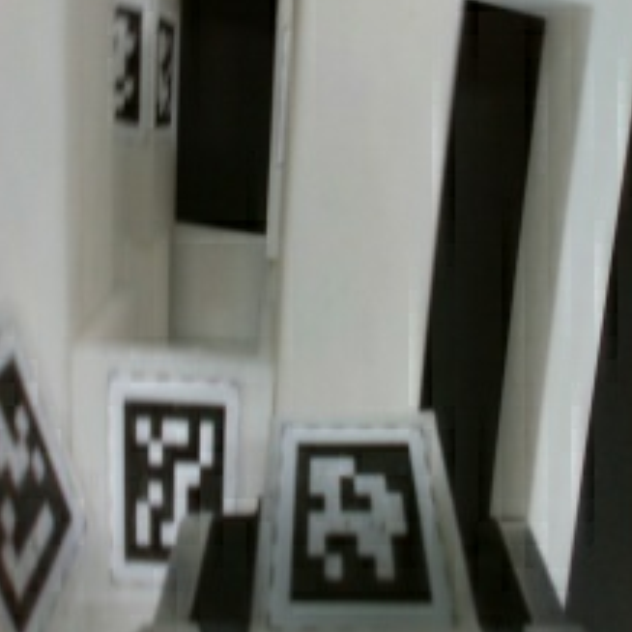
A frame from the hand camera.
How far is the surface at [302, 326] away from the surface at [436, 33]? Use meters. 0.042 m
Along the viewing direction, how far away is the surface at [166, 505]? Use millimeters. 100 mm
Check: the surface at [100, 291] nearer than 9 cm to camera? No
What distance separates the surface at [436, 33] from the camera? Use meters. 0.088 m
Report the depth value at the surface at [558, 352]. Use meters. 0.176 m
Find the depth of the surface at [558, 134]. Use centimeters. 17.8 cm
